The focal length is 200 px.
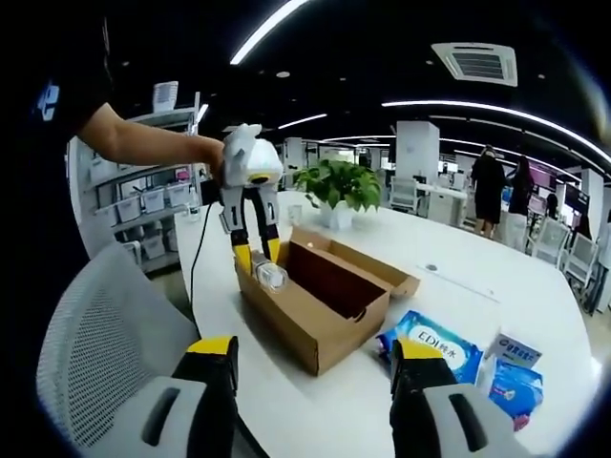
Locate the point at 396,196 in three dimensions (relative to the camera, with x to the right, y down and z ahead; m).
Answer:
(1.419, -0.851, 3.213)

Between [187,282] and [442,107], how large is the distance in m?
5.56

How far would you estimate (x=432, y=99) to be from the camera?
266.3 cm

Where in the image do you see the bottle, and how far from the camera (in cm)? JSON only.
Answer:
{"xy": [271, 275], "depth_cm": 23.8}

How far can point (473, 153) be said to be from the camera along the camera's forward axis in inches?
168.99

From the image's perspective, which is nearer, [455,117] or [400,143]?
[455,117]

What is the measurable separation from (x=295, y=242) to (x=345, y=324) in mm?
280

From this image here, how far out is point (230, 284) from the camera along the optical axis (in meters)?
0.48

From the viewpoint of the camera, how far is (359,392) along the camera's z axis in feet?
0.73

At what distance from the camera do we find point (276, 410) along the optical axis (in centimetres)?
19.8

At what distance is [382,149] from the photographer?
5.33 m

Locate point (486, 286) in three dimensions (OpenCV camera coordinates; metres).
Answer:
(0.504, 0.122, 0.423)

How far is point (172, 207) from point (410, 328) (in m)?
2.44

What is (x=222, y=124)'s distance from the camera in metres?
4.71

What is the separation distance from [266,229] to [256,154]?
114 mm

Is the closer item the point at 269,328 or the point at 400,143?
the point at 269,328

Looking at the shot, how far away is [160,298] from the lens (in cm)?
26.8

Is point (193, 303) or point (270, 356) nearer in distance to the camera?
point (270, 356)
